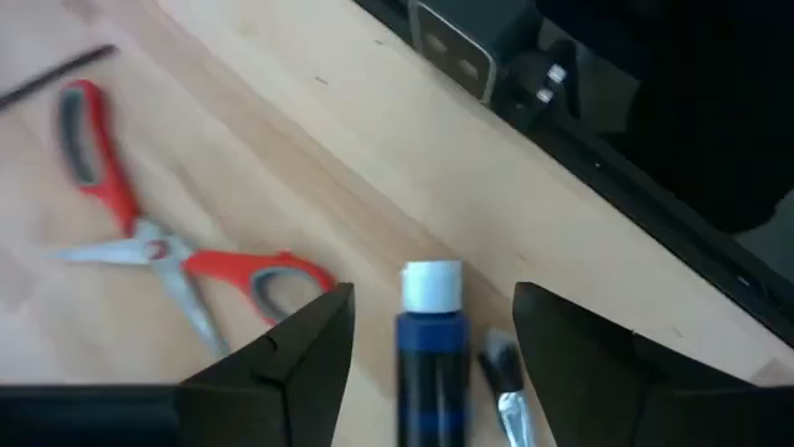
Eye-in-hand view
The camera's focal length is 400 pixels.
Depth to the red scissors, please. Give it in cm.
21.9
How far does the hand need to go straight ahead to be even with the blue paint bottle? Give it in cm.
4.1
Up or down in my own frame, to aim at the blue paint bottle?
down
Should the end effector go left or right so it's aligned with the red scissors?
left
